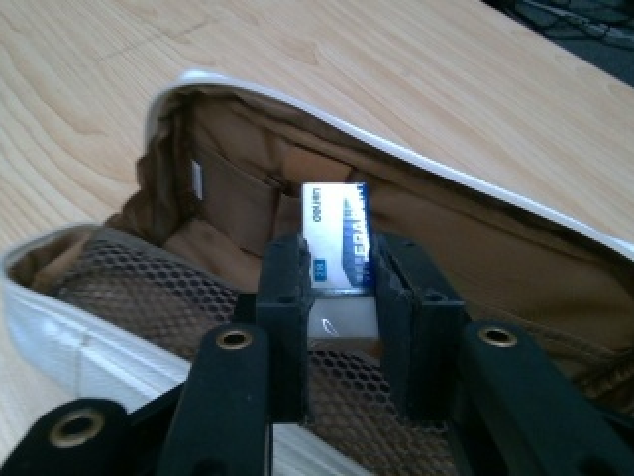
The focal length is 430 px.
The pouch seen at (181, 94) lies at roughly 165 millimeters from the camera.
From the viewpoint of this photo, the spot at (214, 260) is 224 millimeters away.
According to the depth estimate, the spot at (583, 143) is 307 millimeters from the camera.
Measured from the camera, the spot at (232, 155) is 181 millimeters away.
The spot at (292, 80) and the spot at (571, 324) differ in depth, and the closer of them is the spot at (571, 324).
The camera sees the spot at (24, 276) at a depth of 148 millimeters.
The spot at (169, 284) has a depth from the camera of 156 millimeters.
